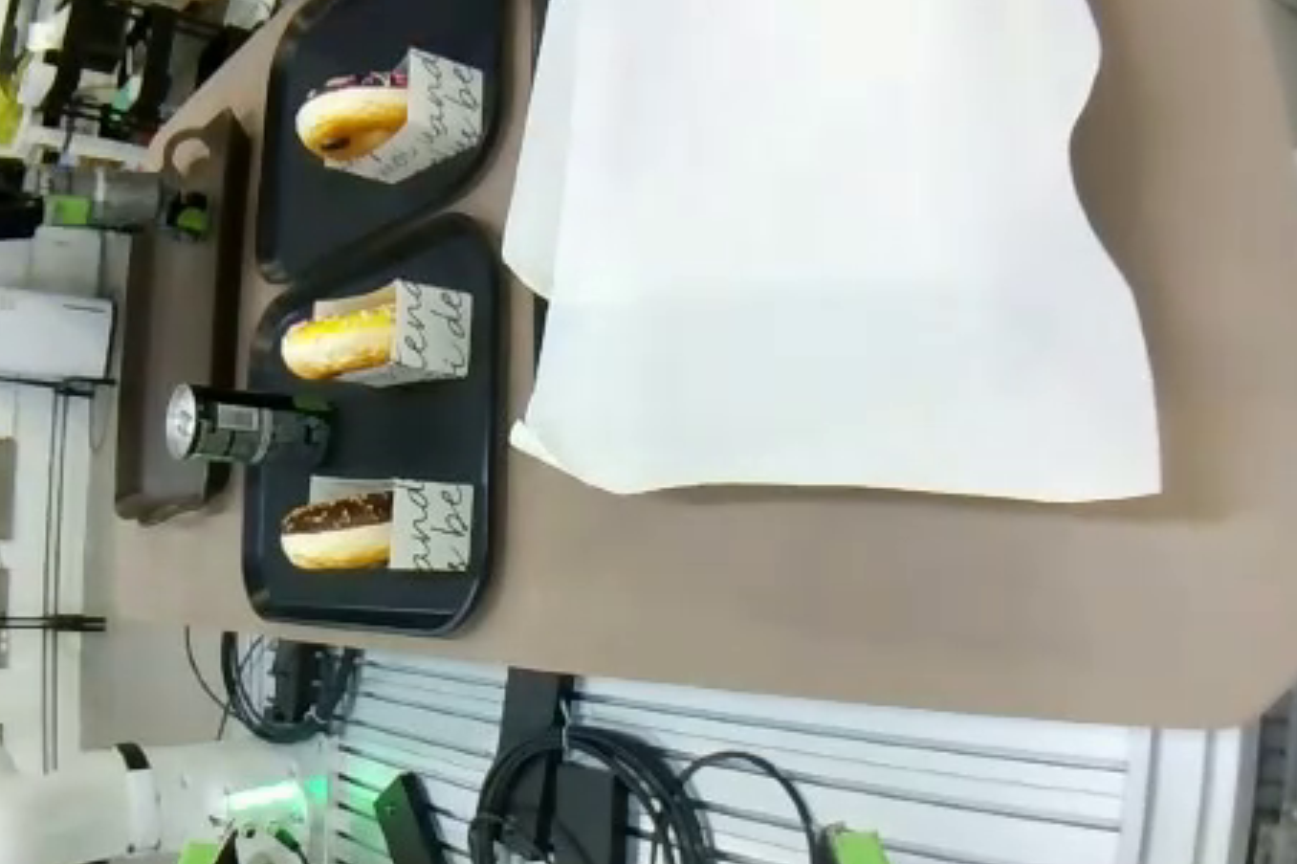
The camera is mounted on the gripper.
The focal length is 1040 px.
The black can has a width of 5 centimeters.
